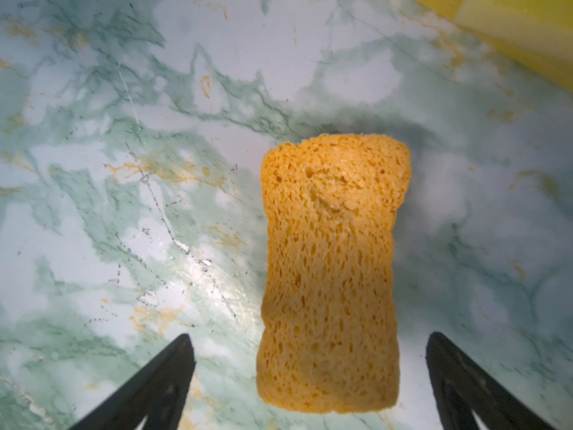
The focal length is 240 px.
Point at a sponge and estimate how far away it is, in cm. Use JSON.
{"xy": [334, 181], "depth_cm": 10.1}
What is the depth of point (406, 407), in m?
0.13
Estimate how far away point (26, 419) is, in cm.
15.3
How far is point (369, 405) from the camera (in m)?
0.10
